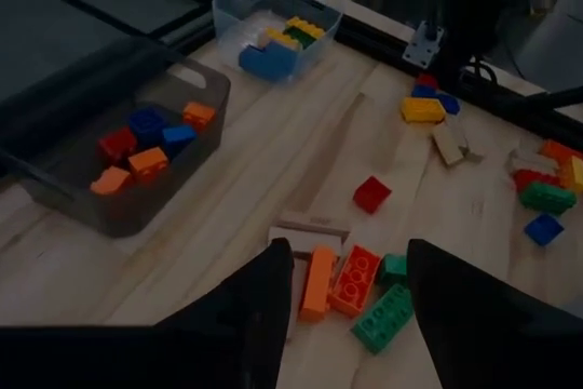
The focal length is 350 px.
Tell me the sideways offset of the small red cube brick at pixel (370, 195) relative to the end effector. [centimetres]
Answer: right: 4.6
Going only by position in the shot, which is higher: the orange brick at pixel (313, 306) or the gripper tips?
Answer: the gripper tips
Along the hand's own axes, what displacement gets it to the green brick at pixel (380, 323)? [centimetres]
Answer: right: 4.3 / down: 16.3 / forward: 16.6
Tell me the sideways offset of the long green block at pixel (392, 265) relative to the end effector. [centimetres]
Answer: right: 5.9
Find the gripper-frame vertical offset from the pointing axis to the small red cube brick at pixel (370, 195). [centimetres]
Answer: down: 8.1
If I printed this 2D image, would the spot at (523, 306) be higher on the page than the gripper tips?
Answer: no
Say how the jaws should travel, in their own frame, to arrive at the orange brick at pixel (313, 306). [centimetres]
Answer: left: 1.8 / down: 13.7 / forward: 15.7
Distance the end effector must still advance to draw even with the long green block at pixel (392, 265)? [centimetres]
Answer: 20.7
